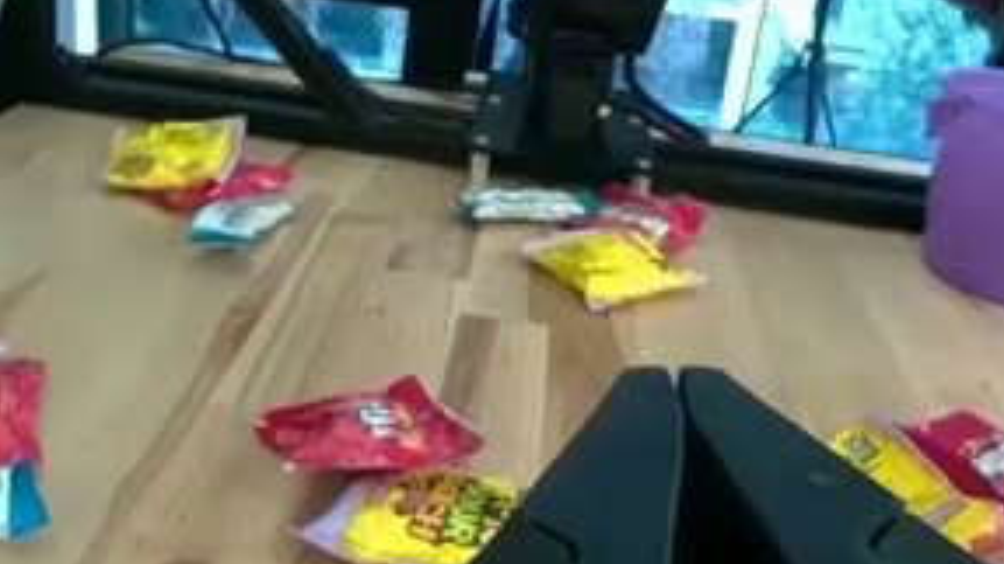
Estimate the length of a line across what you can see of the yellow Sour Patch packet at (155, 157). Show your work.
True size ≈ 7.2 cm
Endpoints: (108, 161), (238, 152)
Apparent size = √((238 − 108)² + (161 − 152)²) = 130 px
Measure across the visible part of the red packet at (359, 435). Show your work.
True size ≈ 6.8 cm
Endpoints: (276, 454), (457, 413)
Apparent size = √((457 − 276)² + (454 − 413)²) = 186 px
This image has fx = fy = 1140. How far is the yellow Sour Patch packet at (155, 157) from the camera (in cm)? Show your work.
Depth = focal length × true size ÷ apparent size = 1140 × 7.2 ÷ 130 = 63.1 cm
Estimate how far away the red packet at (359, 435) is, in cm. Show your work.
Depth = focal length × true size ÷ apparent size = 1140 × 6.8 ÷ 186 = 41.7 cm
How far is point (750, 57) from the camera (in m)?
3.606
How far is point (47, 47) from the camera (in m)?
0.740
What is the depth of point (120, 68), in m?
0.791
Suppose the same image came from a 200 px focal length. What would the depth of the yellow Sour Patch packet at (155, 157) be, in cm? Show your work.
Depth = focal length × true size ÷ apparent size = 200 × 7.2 ÷ 130 = 11.1 cm
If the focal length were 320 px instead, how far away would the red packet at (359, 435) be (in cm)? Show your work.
Depth = focal length × true size ÷ apparent size = 320 × 6.8 ÷ 186 = 11.7 cm
